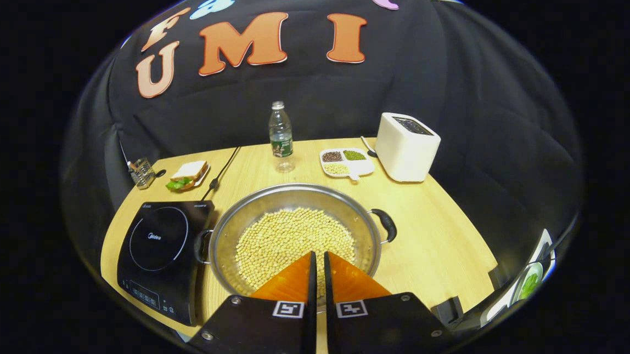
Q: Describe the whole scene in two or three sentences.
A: A wooden table stands in front of a black cloth backdrop with large colourful letters on it. On the table are a big metal pan of yellowish beans, a black cooktop, a sandwich, a glass, a plastic bottle, a small divided white dish and a white appliance. The two orange-tipped fingers of a gripper reach in over the pan from the bottom.
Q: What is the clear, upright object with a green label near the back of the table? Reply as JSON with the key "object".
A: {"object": "plastic bottle"}
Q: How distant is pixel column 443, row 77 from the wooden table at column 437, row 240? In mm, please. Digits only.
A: 794
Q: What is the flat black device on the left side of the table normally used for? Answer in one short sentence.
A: It is used for heating pots and pans to cook food.
